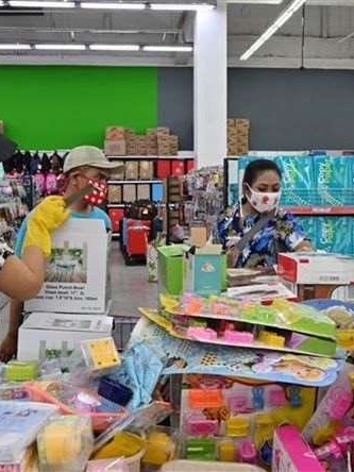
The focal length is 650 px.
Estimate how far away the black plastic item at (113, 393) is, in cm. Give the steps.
Edge pixels: (98, 383), (131, 399)
Physical size ≈ 9.0 cm
Size in the image = √((131 − 98)² + (399 − 383)²) = 37 px
Distance from the camera = focal length × physical size / size in the image = 650 × 9.0 / 37 = 158.1 cm
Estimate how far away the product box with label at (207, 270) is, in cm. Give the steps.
Edge pixels: (205, 245), (205, 296)
Physical size ≈ 16.6 cm
Size in the image = 296 − 245 = 51 px
Distance from the camera = focal length × physical size / size in the image = 650 × 16.6 / 51 = 211.6 cm
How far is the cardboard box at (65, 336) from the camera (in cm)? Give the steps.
Edge pixels: (18, 335), (111, 335)
Physical size ≈ 28.1 cm
Size in the image = 111 − 18 = 93 px
Distance from the camera = focal length × physical size / size in the image = 650 × 28.1 / 93 = 196.4 cm
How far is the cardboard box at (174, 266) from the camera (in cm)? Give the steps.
Edge pixels: (173, 244), (173, 295)
Physical size ≈ 18.7 cm
Size in the image = 295 − 244 = 51 px
Distance from the camera = focal length × physical size / size in the image = 650 × 18.7 / 51 = 238.3 cm
